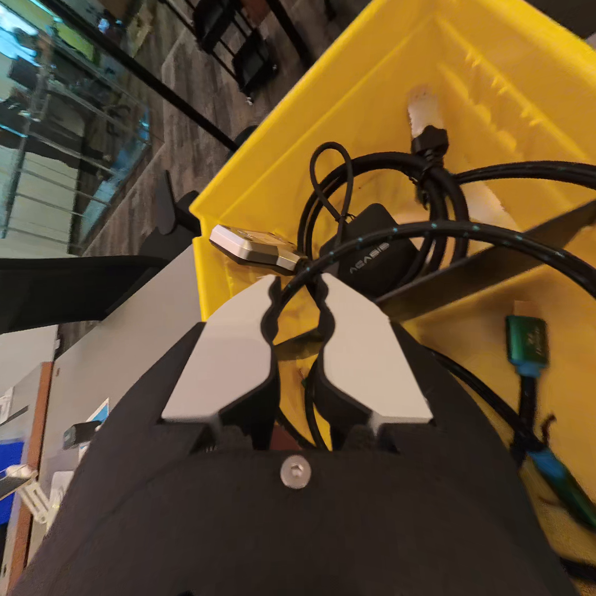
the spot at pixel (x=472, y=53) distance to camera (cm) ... 12.2
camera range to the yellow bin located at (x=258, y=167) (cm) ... 19.8
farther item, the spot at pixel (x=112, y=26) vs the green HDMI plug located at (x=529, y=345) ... spot at pixel (x=112, y=26)
